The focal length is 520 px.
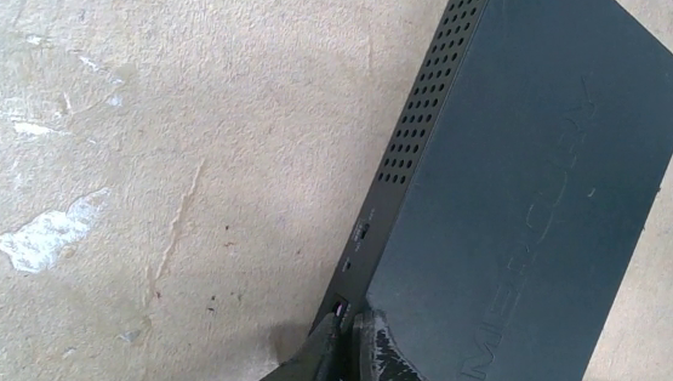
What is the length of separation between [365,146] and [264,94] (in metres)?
0.035

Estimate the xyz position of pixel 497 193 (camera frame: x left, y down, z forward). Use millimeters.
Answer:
(-50, 1, 159)

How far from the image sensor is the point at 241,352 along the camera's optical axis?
161 mm

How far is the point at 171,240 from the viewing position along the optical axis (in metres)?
0.151

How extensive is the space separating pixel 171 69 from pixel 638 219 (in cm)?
16.4

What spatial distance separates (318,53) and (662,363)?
21.9 cm

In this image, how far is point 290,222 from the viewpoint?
16.3cm

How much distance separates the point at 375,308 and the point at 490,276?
40 millimetres

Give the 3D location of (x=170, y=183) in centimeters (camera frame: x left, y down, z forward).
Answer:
(4.6, -0.1, 15.0)

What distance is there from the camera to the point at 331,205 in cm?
16.7

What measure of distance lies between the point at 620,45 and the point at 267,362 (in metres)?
0.157

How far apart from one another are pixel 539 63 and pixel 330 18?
0.066m

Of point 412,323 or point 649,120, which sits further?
point 649,120

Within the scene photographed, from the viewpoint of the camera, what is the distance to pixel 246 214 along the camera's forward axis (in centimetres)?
15.8

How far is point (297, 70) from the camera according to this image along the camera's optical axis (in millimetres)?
160

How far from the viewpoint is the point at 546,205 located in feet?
0.544

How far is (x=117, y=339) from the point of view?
148 millimetres

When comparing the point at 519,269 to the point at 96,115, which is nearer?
the point at 96,115

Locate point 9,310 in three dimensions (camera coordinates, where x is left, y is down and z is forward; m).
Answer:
(0.084, 0.031, 0.139)

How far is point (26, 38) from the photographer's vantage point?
0.136 meters
